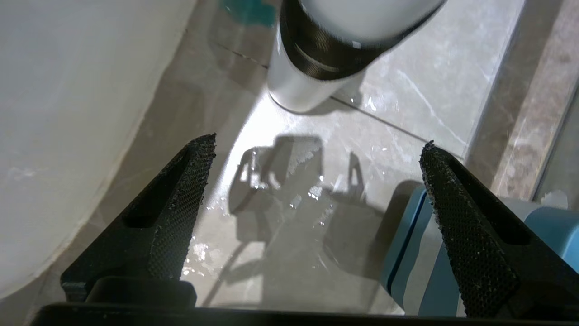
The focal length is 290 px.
Depth reading at the blue-and-grey holder at pixel column 406, row 258? Measure in millimetres. Format: JSON
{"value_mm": 218}
Give the depth of the spot at column 358, row 286 relative to the camera. Measure in millimetres. Format: JSON
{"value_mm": 280}
Okay, the spot at column 306, row 273 versus the spot at column 136, row 290: which one's closer to the camera? Format: JSON
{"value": "spot at column 136, row 290"}
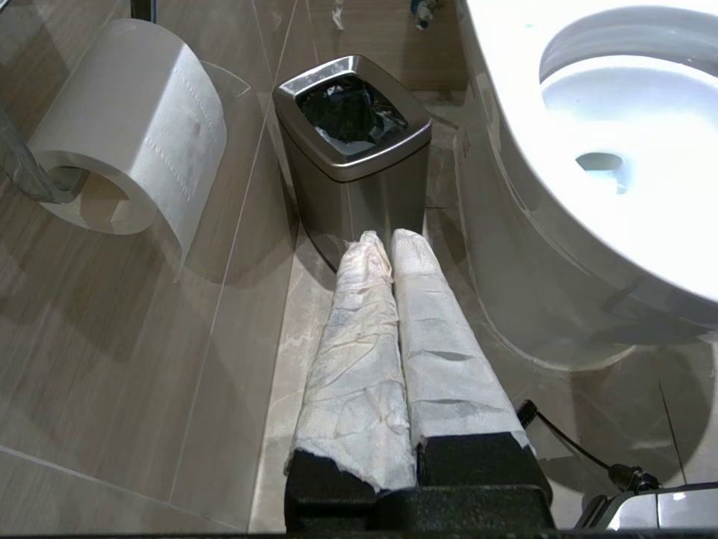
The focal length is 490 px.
Depth reading at the steel bin at pixel column 351, row 120? Measure in millimetres. Format: JSON
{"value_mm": 769}
Give the depth of the toilet paper roll at pixel column 138, row 127 relative to the camera. Measure in millimetres. Format: JSON
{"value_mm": 236}
Okay, the spot at column 123, row 420 versus the spot at column 134, row 221: which one's closer to the camera? Format: JSON
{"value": "spot at column 134, row 221"}
